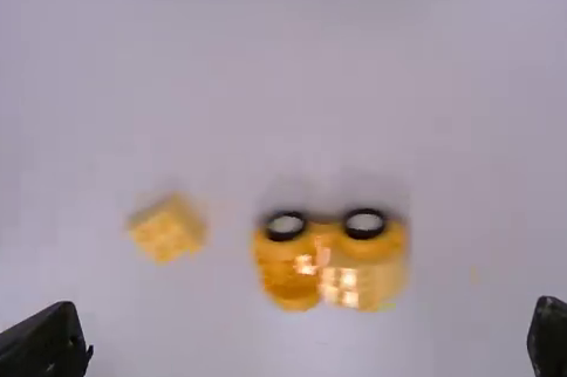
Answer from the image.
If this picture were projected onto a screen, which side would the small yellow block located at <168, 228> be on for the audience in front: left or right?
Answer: left
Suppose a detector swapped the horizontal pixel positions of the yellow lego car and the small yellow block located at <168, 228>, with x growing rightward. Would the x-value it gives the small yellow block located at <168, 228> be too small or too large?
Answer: too large
